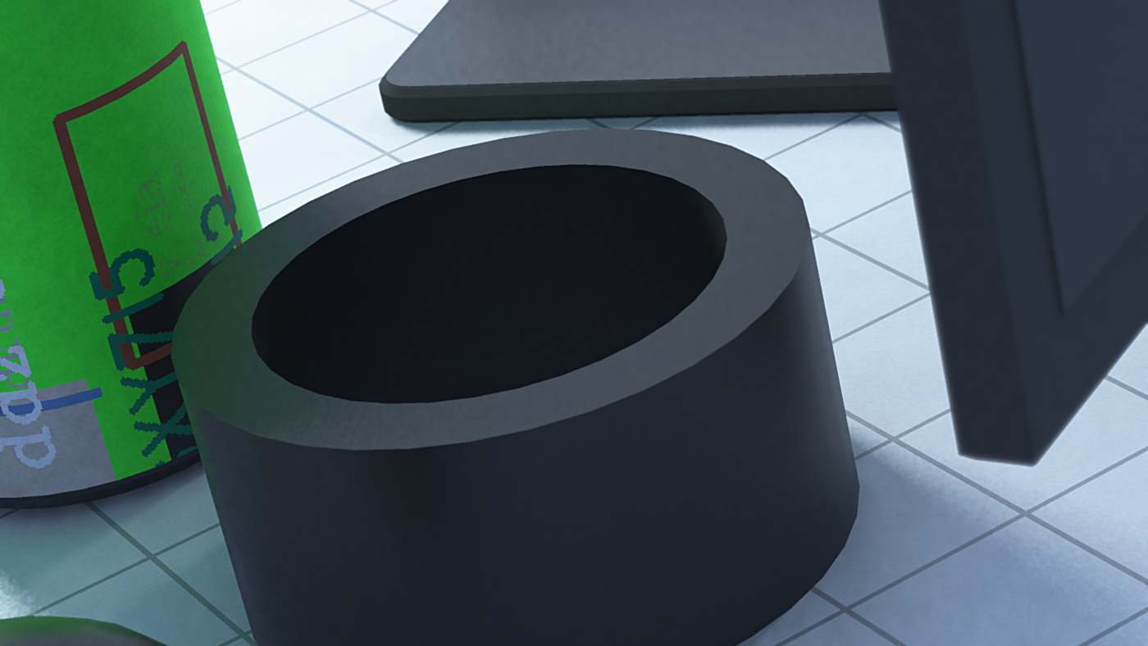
What depth does the camera see point 625,246 at?
58.6 centimeters

Could you estimate how far point 1036,375 is from the camera?
32.5 centimeters

Tell me how far it is between point 1036,375 and point 269,220.
39.1 centimeters

Tell me the distance from the viewpoint to point 269,220.
70.2 centimeters

